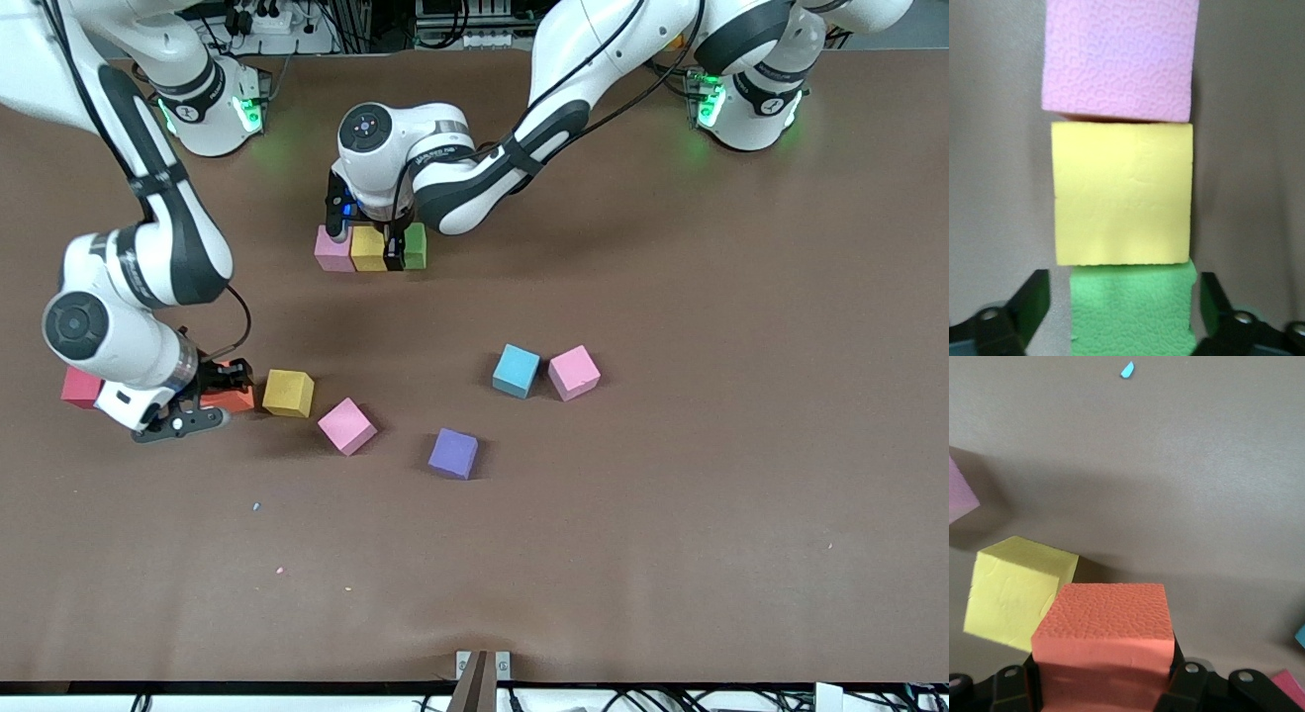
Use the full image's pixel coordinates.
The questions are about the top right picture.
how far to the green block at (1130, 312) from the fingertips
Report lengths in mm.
36
